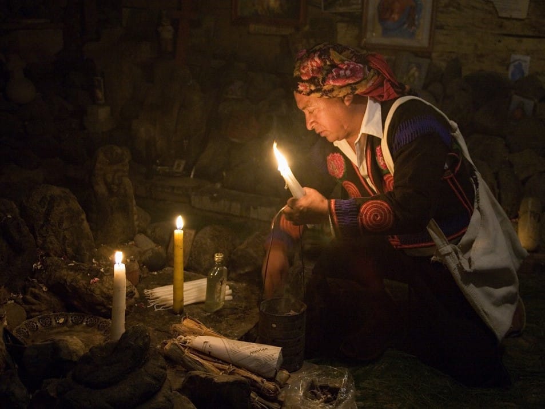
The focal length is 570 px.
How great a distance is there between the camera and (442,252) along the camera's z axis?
3383mm

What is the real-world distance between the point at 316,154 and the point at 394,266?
0.92m

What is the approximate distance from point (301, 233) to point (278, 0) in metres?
4.08

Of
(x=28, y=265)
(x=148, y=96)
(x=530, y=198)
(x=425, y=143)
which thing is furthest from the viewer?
(x=148, y=96)

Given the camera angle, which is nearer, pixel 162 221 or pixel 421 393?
pixel 421 393

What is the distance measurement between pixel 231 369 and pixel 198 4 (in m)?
5.40

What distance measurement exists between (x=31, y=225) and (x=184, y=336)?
1.58 metres

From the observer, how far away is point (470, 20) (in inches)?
269

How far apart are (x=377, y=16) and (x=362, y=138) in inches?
153

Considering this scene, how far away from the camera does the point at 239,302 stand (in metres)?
4.05

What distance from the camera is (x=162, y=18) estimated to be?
7.05m

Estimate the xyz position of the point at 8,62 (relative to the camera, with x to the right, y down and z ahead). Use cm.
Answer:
(-312, -168, 674)

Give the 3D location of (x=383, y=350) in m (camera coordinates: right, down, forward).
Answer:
(0.72, 0.94, 3.69)

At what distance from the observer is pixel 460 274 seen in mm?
3391

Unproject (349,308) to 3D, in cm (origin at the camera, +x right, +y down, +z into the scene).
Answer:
(53, 72, 396)

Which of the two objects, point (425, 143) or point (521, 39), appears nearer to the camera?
point (425, 143)

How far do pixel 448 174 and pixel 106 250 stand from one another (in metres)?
2.61

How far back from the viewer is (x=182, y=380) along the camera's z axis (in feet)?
9.74

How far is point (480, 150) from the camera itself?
640 centimetres

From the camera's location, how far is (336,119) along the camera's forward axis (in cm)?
339

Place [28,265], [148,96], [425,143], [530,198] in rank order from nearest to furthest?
[425,143] → [28,265] → [530,198] → [148,96]

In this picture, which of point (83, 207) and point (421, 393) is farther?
point (83, 207)

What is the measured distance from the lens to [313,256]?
16.1 feet
